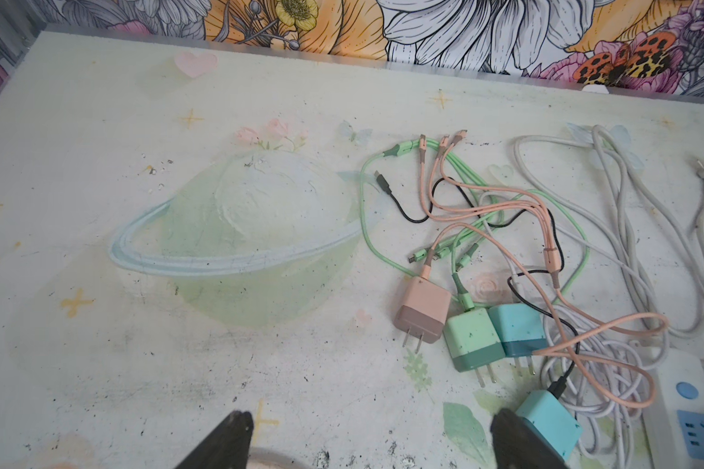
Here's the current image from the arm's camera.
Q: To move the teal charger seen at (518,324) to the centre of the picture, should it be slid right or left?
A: left
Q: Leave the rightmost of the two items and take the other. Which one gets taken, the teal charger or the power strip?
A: the teal charger
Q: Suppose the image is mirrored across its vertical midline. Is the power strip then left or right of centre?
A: left
